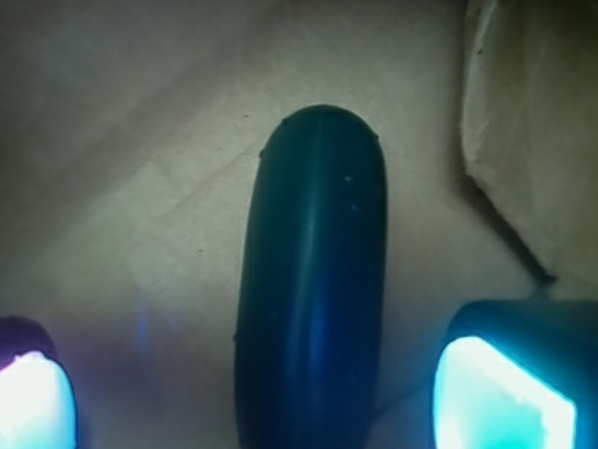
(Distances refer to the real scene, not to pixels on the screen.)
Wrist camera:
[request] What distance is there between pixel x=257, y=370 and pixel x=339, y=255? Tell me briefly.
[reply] Close to 24 millimeters.
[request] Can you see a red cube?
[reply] no
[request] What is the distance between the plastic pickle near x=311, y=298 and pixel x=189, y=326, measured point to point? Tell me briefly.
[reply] Roughly 30 millimeters in a straight line.
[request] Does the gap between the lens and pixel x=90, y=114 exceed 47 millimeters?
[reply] yes
